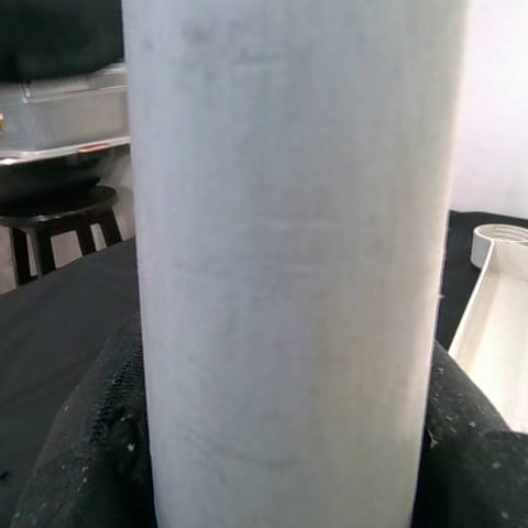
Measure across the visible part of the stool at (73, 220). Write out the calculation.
True size ≈ 20.3 cm
Edge pixels: (11, 244), (112, 206)
Size in the image = sqrt((112 - 11)^2 + (244 - 206)^2) = 108 px
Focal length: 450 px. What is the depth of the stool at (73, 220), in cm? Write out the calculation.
Depth = focal length * true size / size in the image = 450 * 20.3 / 108 = 84.6 cm
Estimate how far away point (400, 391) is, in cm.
5.6
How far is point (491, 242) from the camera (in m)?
0.416
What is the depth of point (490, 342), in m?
0.326
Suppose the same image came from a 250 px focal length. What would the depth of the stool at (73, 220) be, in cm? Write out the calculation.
Depth = focal length * true size / size in the image = 250 * 20.3 / 108 = 47.0 cm
